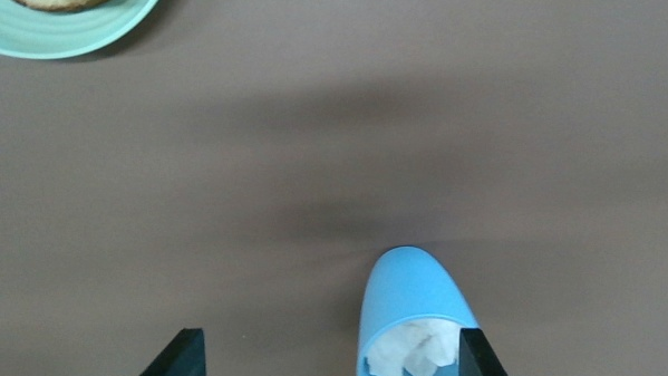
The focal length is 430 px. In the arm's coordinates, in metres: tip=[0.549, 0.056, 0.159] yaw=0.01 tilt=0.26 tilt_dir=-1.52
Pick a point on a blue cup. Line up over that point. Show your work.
Blue cup: at (409, 287)
Where the gripper would land: (343, 181)
Gap right in the image ≈ 0.043 m
Gap up in the image ≈ -0.047 m
Image right, in the arm's axes = (cos(yaw), sin(yaw)) = (cos(0.01), sin(0.01)) = (1.000, 0.010)
Image up, in the arm's axes = (-sin(yaw), cos(yaw)) = (-0.010, 1.000)
Move = gap right × image right + gap up × image up = 0.043 × (1.000, 0.010) + (-0.047) × (-0.010, 1.000) = (0.043, -0.047) m
New position = tip + move = (0.549, 0.056) + (0.043, -0.047) = (0.592, 0.009) m
Distance to move = √(0.043² + (-0.047)²) = 0.064 m
Already lined up (within 0.02 m)? 0.064 ≥ 0.02, so no
